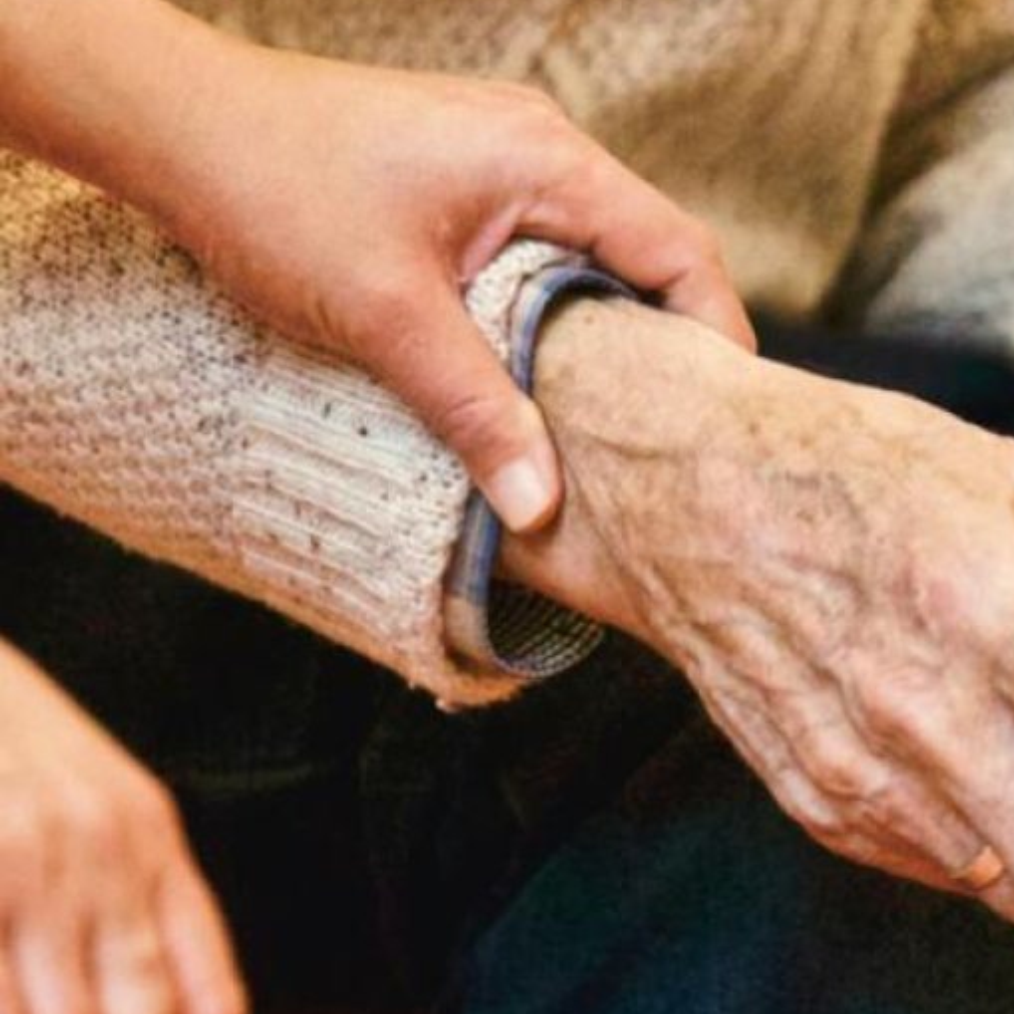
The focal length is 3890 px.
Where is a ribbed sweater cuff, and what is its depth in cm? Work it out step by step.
Location: (369, 503)
Opposite edges: (365, 654), (508, 248)
Span in pixels = √((508 - 365)² + (654 - 248)²) = 430 px
True span ≈ 9.1 cm
Depth = focal length · true span / span in pixels = 3890 · 9.1 / 430 = 82.3 cm
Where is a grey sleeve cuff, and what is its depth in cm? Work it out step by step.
Location: (473, 560)
Opposite edges: (501, 668), (552, 265)
Span in pixels = √((552 - 501)² + (668 - 265)²) = 406 px
True span ≈ 8.5 cm
Depth = focal length · true span / span in pixels = 3890 · 8.5 / 406 = 81.4 cm
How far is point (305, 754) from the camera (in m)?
0.878
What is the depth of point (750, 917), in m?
0.805
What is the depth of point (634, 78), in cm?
97.4
